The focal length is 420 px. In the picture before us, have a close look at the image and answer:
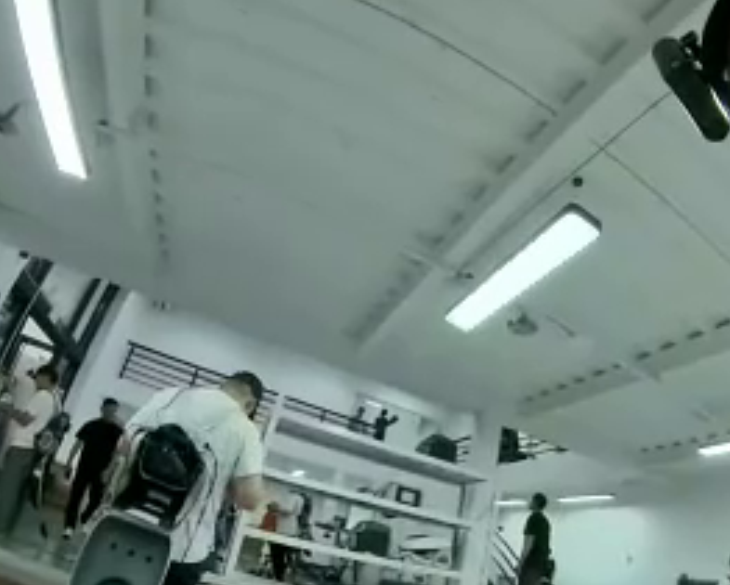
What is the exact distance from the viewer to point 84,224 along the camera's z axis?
3615mm

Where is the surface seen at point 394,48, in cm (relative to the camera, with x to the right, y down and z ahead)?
(10.5, -108.5, 183.4)

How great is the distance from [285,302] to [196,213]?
117.0 centimetres

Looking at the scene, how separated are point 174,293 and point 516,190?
310.8 centimetres

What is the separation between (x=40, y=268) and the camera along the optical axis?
18.074 ft

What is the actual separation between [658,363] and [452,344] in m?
1.81

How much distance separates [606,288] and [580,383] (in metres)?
1.52

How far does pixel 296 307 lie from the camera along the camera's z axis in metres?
3.97

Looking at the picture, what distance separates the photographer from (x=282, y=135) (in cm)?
239.4

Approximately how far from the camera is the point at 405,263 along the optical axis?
120.34 inches

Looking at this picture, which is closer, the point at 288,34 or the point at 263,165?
the point at 288,34

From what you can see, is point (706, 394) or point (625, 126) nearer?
point (625, 126)

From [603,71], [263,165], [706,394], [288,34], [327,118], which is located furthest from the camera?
[706,394]

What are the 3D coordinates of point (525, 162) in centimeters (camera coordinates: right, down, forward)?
(74.9, -65.0, 197.8)

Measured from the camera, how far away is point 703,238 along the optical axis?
6.582 ft

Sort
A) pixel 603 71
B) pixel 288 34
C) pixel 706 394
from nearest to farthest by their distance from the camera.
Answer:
1. pixel 603 71
2. pixel 288 34
3. pixel 706 394

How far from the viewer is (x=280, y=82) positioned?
2114mm

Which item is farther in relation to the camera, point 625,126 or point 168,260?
point 168,260

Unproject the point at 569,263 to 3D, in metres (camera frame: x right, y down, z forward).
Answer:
(1.290, -0.230, 2.545)

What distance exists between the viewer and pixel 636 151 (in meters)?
1.80

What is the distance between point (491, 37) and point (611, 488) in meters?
5.95

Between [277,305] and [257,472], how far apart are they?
2464mm

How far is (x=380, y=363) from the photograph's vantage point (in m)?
4.29
